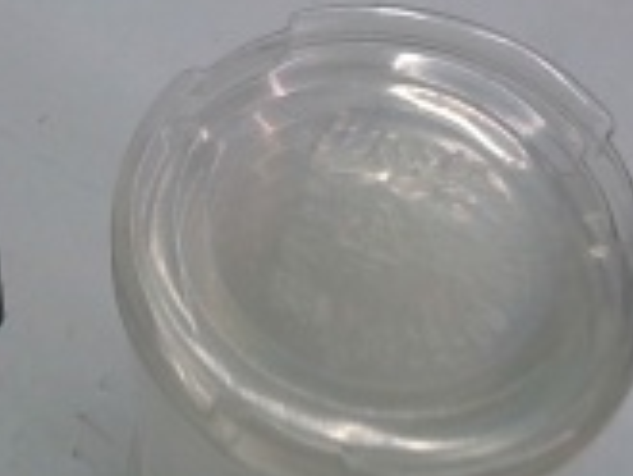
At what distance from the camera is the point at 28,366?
0.25 metres

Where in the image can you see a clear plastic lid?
(385, 262)

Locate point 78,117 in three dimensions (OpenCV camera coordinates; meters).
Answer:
(-0.088, -0.045, 0.298)

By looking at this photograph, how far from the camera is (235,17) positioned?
32.7cm

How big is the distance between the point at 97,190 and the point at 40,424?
81mm

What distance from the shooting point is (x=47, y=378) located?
252 mm

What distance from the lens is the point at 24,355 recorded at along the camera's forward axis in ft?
0.83

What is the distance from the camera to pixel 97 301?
0.27 metres

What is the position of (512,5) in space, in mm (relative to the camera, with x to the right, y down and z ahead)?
(79, -95, 340)

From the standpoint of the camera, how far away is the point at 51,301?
263 millimetres

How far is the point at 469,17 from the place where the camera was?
0.33 m

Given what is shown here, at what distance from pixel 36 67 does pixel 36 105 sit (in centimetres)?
1.9

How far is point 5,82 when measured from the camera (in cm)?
30.3

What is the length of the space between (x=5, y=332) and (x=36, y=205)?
0.152 ft
